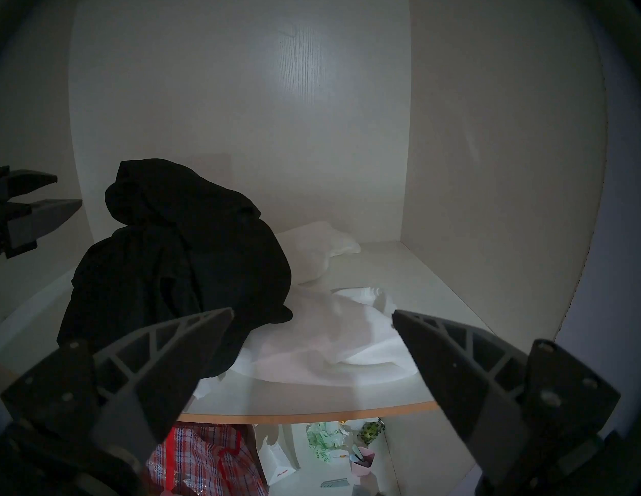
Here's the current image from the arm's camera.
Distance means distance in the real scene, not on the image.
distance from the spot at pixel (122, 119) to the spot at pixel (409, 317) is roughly 82.0 cm
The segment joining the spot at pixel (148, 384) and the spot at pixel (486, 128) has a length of 48.6 cm.
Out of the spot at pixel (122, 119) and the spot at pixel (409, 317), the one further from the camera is the spot at pixel (122, 119).
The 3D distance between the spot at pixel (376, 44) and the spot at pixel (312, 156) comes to 32.0 cm.
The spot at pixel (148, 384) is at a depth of 6.0 cm.
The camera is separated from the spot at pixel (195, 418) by 24.7 cm.
